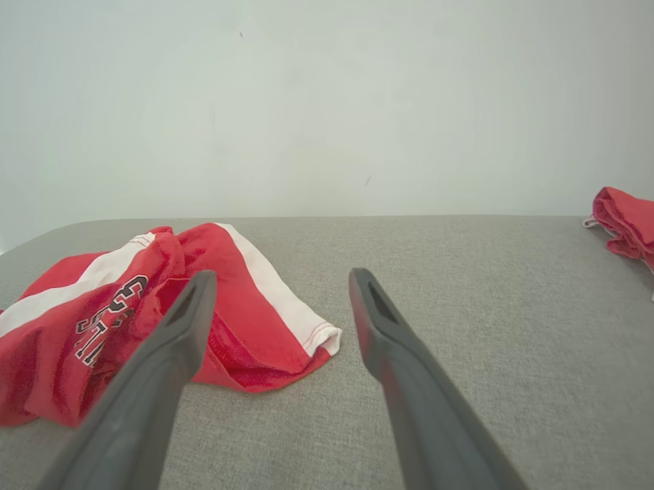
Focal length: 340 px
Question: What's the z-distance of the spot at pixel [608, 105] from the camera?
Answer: ~465 mm

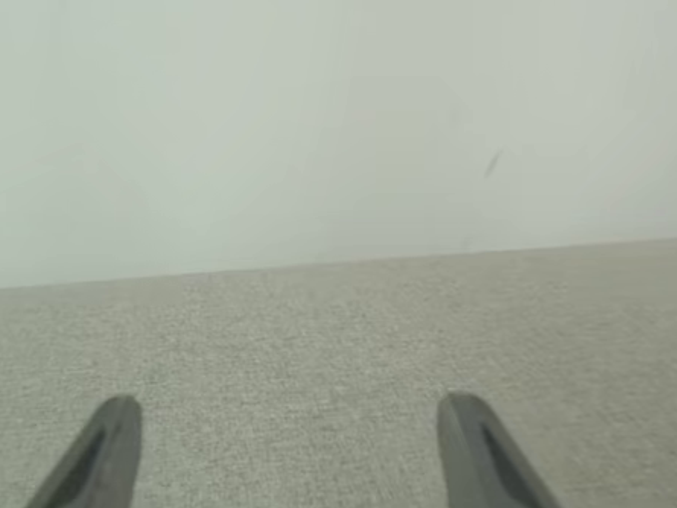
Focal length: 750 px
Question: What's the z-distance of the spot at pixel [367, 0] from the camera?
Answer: ~477 mm

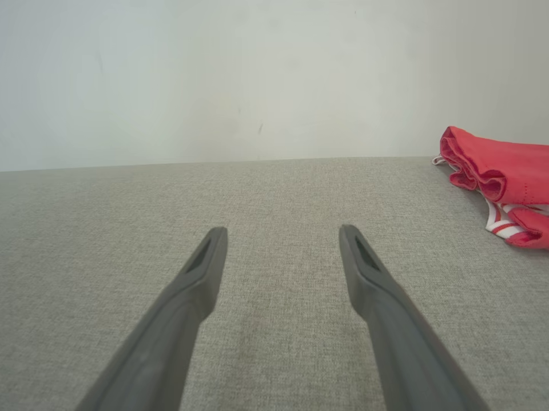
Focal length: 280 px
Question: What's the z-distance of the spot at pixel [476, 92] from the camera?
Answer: ~419 mm

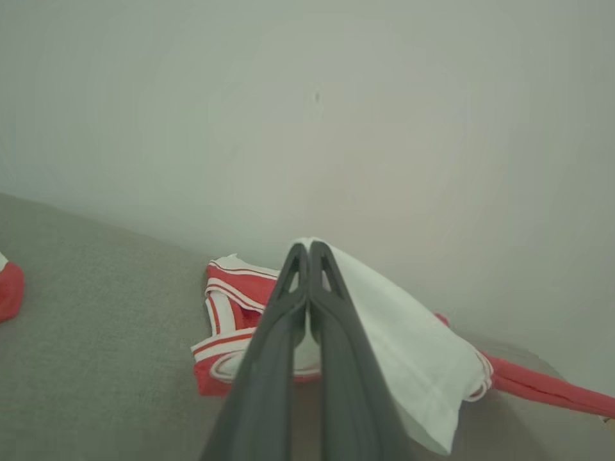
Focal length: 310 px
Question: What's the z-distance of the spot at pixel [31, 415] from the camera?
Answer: ~178 mm

